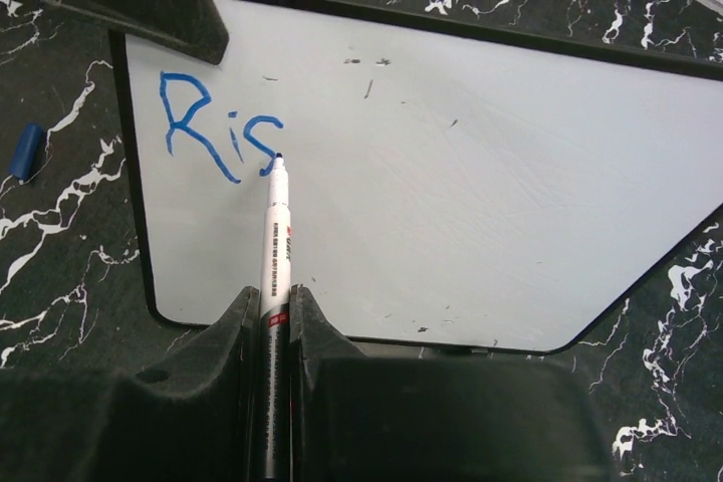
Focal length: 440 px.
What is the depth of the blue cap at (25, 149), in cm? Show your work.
True size ≈ 4.3 cm
Edges: (17, 179), (34, 123)
Apparent size = √((34 − 17)² + (179 − 123)²) = 59 px
Depth = focal length × true size ÷ apparent size = 440 × 4.3 ÷ 59 = 32.1 cm
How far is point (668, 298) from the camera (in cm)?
37.5
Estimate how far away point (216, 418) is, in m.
0.066
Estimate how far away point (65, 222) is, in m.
0.312
